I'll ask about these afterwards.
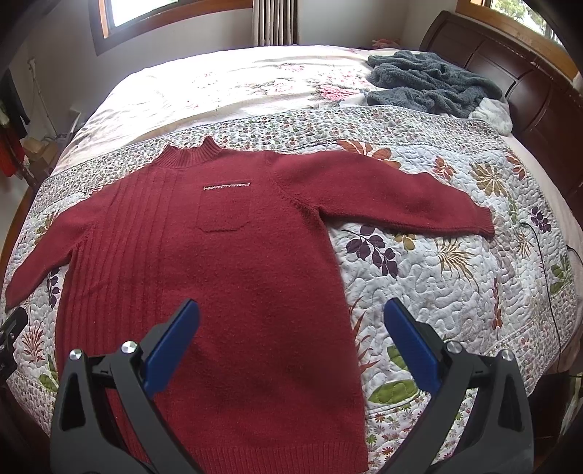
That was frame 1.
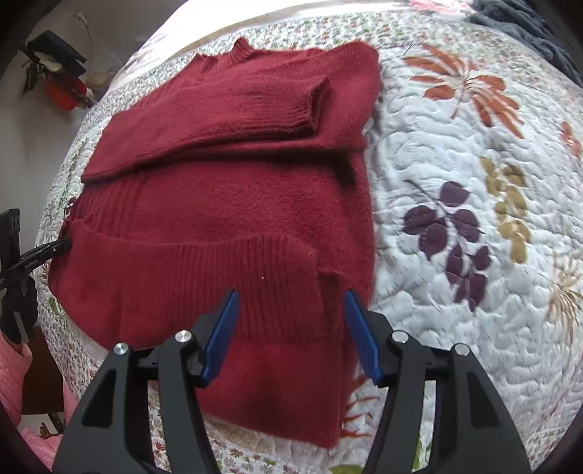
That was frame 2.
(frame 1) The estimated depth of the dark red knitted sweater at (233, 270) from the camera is two hundred eighty-seven millimetres.
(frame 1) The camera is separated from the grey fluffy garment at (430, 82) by five hundred eighty-five millimetres.
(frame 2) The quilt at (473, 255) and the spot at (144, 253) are two hundred seventy-seven millimetres apart.
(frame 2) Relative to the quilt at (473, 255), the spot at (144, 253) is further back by seventy-nine millimetres.
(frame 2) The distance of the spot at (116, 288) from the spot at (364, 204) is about two hundred sixty-two millimetres.
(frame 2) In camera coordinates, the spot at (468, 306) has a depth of one hundred seven millimetres.
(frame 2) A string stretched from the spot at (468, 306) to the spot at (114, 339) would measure three hundred thirty-three millimetres.
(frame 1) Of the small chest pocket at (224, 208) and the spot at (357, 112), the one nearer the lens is the small chest pocket at (224, 208).
